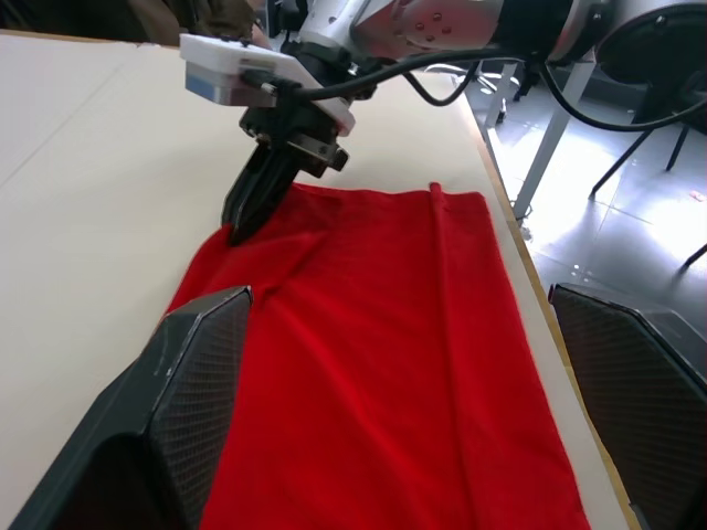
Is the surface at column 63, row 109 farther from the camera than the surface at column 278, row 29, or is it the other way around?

The surface at column 63, row 109.

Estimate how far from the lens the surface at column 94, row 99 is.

44.1 cm.

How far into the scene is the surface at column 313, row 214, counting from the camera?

31.6 cm.

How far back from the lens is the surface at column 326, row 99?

26.0 cm.

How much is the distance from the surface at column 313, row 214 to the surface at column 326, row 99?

8.5 cm.

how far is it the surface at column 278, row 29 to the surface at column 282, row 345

23.2 cm.

